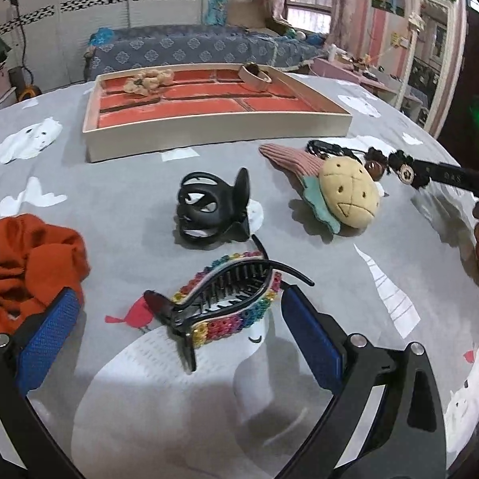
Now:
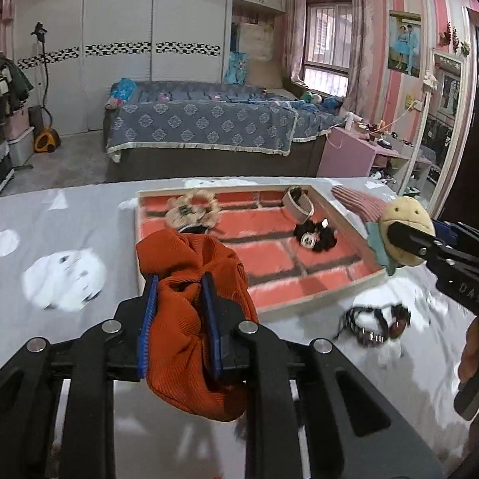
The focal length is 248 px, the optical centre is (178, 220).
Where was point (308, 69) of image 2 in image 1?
[290, 9]
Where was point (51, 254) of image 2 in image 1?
[19, 131]
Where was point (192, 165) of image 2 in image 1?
hidden
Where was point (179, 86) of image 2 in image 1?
[157, 29]
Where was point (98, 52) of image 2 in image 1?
[74, 7]
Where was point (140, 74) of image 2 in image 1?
[118, 23]
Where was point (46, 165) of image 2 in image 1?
hidden
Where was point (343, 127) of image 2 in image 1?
[326, 59]
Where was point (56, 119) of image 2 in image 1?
[37, 76]
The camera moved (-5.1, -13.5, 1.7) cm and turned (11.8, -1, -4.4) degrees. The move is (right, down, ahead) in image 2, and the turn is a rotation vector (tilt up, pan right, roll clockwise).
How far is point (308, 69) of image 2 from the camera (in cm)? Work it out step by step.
Same point in image 1: (290, 9)
Lens distortion: too large to triangulate
Depth by eye ≈ 275.5 cm
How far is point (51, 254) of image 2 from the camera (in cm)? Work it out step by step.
Same point in image 1: (19, 131)
Lens distortion: too large to triangulate
Depth by eye ≈ 30.8 cm
